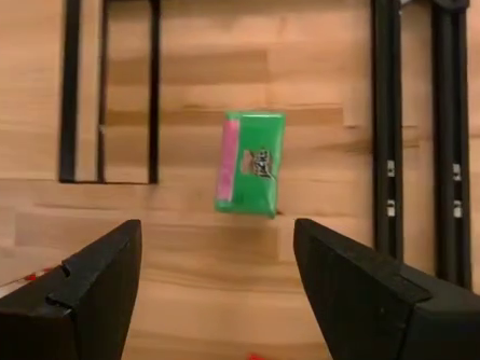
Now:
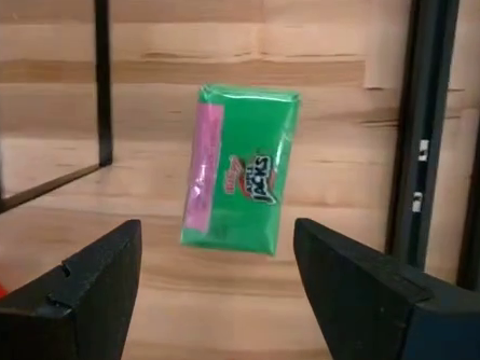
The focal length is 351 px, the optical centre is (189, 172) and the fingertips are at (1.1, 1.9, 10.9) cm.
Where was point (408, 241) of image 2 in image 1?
[388, 241]
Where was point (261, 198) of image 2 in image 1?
[264, 176]
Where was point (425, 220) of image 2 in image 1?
[399, 224]
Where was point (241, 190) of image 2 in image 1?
[251, 171]
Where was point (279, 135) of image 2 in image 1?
[275, 137]
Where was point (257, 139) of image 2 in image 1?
[261, 140]
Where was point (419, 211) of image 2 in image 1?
[393, 216]
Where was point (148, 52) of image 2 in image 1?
[185, 104]
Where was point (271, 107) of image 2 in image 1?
[270, 120]
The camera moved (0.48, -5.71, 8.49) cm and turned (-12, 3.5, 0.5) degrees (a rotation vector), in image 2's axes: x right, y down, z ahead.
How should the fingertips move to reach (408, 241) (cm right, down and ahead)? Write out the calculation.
Same point in image 1: (388, 241)
Lens distortion: small
Corrected for the turn = (388, 241) rotated by (12, -3.5, -0.5) degrees = (358, 164)
Parallax in y = 164 − 241 = -77 px
Pixels from centre = 164 − 172 = -8 px
Depth = (focal length × move down − pixels from centre × move ahead) ÷ parallax = (351 × (-5.71) − (-8) × 8.49) ÷ (-77) = (-2004.21 − (-67.92)) ÷ (-77) = -1936.29 ÷ (-77) = 25.1 cm
Right of the camera ≈ 15.8 cm
Down from the camera ≈ 5.0 cm
Offset = (right, down, depth) − fingertips = (15.8, 5.0, 25.1) − (1.1, 1.9, 10.9) = (14.7, 3.1, 14.2) cm
Would closing now pinch that exact spot? no
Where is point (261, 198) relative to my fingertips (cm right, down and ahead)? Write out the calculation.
Same point in image 1: (264, 176)
Lens distortion: small
Corrected for the turn = (264, 176) rotated by (12, -3.5, -0.5) degrees = (243, 101)
Parallax in y = 101 − 198 = -97 px
Pixels from centre = 101 − 172 = -71 px
Depth = (focal length × move down − pixels from centre × move ahead) ÷ parallax = (351 × (-5.71) − (-71) × 8.49) ÷ (-97) = (-2004.21 − (-602.79)) ÷ (-97) = -1401.42 ÷ (-97) = 14.4 cm
Right of the camera = (x − centre x) × depth ÷ focal length = (261 − 189) × 14.4 ÷ 351 = 3.0 cm
Down from the camera = (y − centre y) × depth ÷ focal length = (198 − 172) × 14.4 ÷ 351 = 1.1 cm
Offset = (right, down, depth) − fingertips = (3.0, 1.1, 14.4) − (1.1, 1.9, 10.9) = (1.9, -0.8, 3.5) cm
Would closing now pinch that exact spot? no
